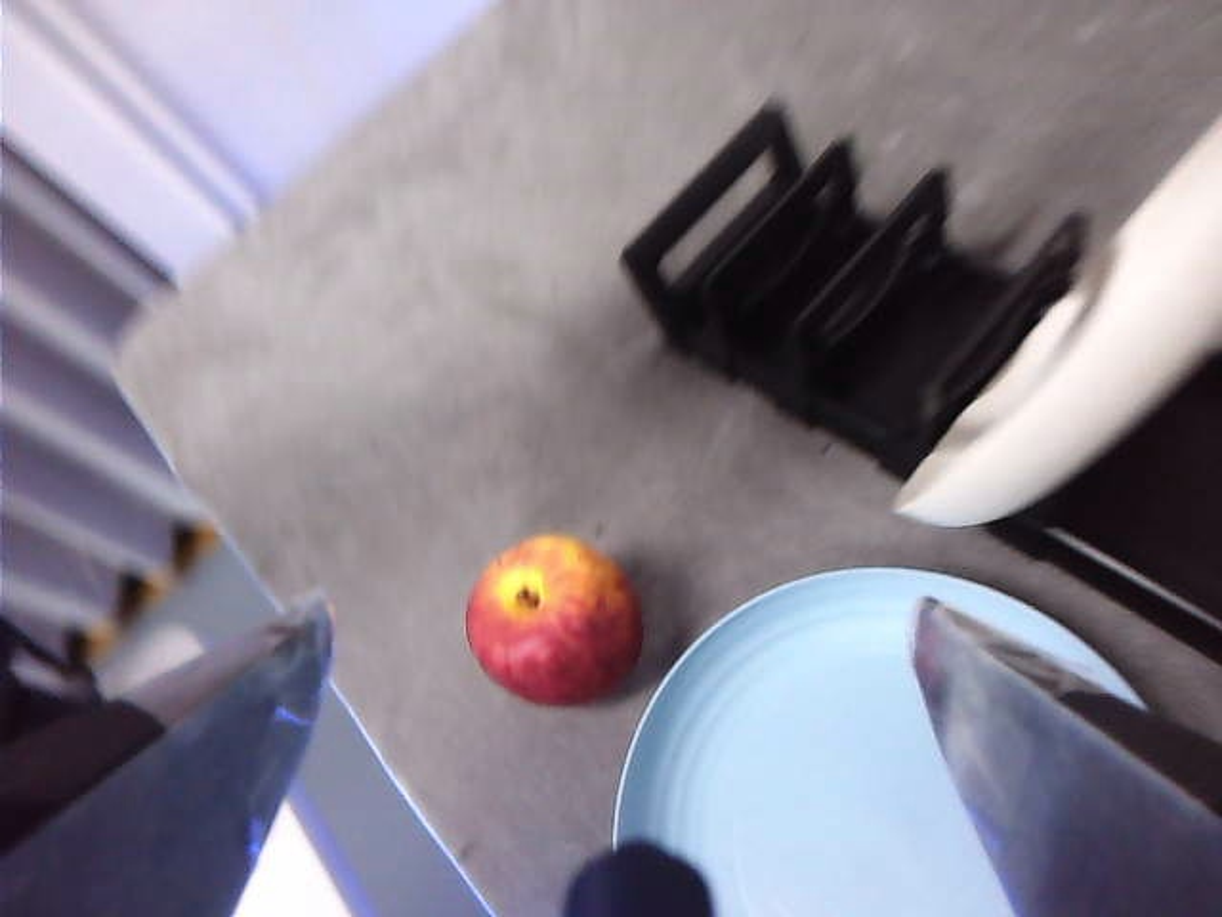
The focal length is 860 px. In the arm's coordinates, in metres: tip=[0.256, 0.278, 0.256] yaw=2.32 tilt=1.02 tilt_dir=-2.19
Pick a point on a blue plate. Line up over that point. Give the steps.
Blue plate: at (787, 765)
Where the gripper would land: (824, 884)
Gap right in the picture ≈ -0.009 m
Gap up in the picture ≈ 0.044 m
Picture right, in the arm's axes = (cos(yaw), sin(yaw)) = (cos(2.32), sin(2.32)) = (-0.681, 0.732)
Picture up, in the arm's axes = (-sin(yaw), cos(yaw)) = (-0.732, -0.681)
Move = gap right × picture right + gap up × picture up = -0.009 × (-0.681, 0.732) + 0.044 × (-0.732, -0.681) = (-0.026, -0.037) m
New position = tip + move = (0.256, 0.278) + (-0.026, -0.037) = (0.230, 0.241) m
Length of the move = √((-0.026)² + (-0.037)²) = 0.045 m
Lined up to begin with (within 0.02 m)? 0.045 ≥ 0.02, so no
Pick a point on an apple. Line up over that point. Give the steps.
Apple: at (554, 610)
Where the gripper would land: (824, 884)
Gap right in the picture ≈ -0.092 m
Gap up in the picture ≈ 0.099 m
Picture right, in the arm's axes = (cos(yaw), sin(yaw)) = (cos(2.32), sin(2.32)) = (-0.681, 0.732)
Picture up, in the arm's axes = (-sin(yaw), cos(yaw)) = (-0.732, -0.681)
Move = gap right × picture right + gap up × picture up = -0.092 × (-0.681, 0.732) + 0.099 × (-0.732, -0.681) = (-0.010, -0.135) m
New position = tip + move = (0.256, 0.278) + (-0.010, -0.135) = (0.246, 0.143) m
Length of the move = √((-0.010)² + (-0.135)²) = 0.135 m
Lined up to begin with (within 0.02 m)? 0.135 ≥ 0.02, so no
